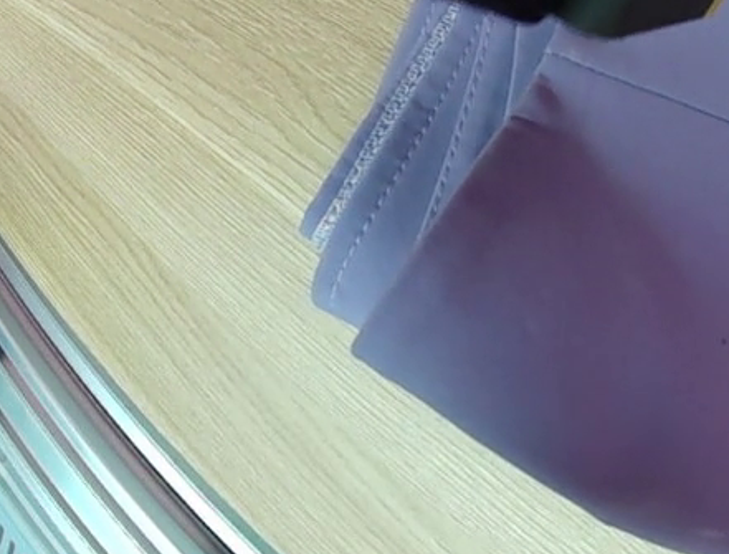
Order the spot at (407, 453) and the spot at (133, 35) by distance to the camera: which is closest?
the spot at (407, 453)
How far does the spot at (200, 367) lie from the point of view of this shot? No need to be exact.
231 mm
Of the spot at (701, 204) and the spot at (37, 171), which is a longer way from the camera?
the spot at (37, 171)
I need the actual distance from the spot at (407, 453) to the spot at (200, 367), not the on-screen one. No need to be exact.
78 mm
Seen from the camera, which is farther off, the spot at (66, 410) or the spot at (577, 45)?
the spot at (66, 410)
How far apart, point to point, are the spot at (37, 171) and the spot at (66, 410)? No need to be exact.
100 mm
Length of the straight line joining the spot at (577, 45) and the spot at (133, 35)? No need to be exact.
159 mm
